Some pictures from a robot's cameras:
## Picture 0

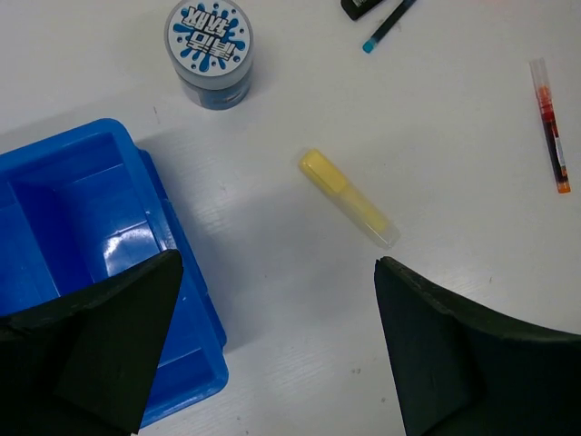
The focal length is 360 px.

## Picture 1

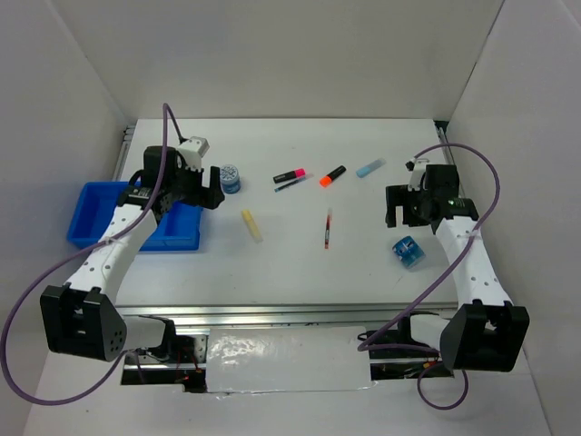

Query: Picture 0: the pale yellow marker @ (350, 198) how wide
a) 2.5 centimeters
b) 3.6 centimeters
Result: a
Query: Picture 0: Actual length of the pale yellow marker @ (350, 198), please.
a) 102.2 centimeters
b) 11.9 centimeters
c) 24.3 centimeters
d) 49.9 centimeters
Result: b
